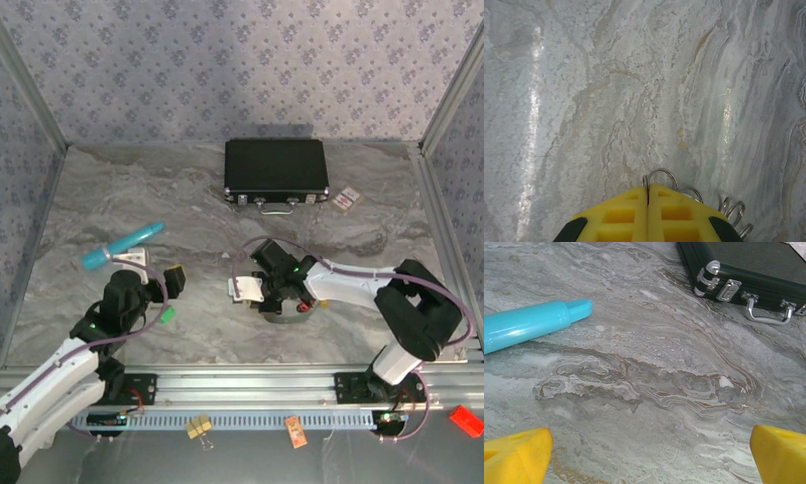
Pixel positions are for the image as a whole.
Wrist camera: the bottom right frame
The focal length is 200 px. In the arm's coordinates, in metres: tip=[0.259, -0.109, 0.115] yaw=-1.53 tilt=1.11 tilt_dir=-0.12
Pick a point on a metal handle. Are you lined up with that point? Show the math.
Metal handle: at (764, 320)
Going straight down, the gripper lands at: (615, 469)
Gap right in the image ~ 0.252 m
Gap up in the image ~ 0.257 m
Image right, in the arm's axes = (cos(yaw), sin(yaw)) = (cos(-1.53), sin(-1.53)) = (0.041, -0.999)
Image up, in the arm's axes = (-sin(yaw), cos(yaw)) = (0.999, 0.041)
Move = gap right * image right + gap up * image up = 0.252 * (0.041, -0.999) + 0.257 * (0.999, 0.041) = (0.267, -0.241) m
Target = tip + move = (0.259, -0.109) + (0.267, -0.241) = (0.526, -0.350) m
Length of the move = sqrt(0.267**2 + (-0.241)**2) = 0.360 m
Lined up (within 0.02 m)? 0.360 >= 0.02, so no
